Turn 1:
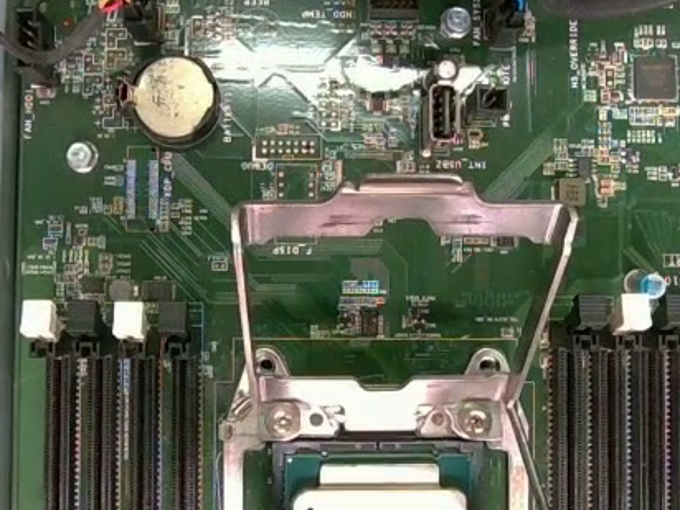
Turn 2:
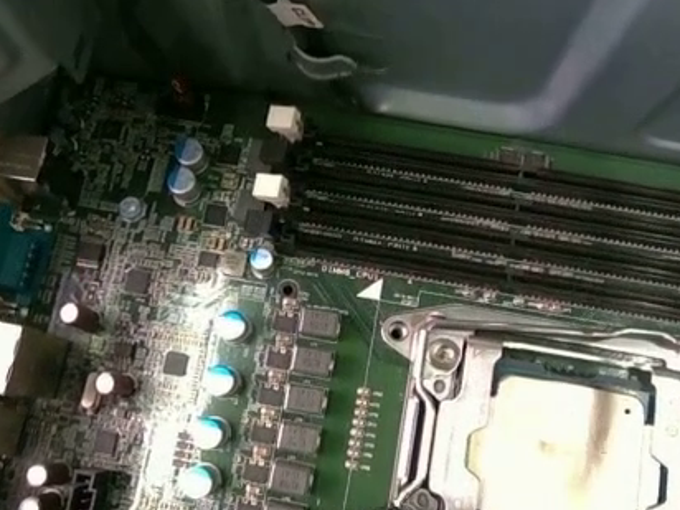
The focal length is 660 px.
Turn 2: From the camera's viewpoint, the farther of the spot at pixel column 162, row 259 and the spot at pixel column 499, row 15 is the spot at pixel column 162, row 259.
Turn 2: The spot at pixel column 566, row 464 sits 6.5 in from the camera.
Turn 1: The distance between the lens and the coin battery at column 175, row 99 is 6.3 in.
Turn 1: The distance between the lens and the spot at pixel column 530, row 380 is 6.5 in.
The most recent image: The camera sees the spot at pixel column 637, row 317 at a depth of 7.1 in.
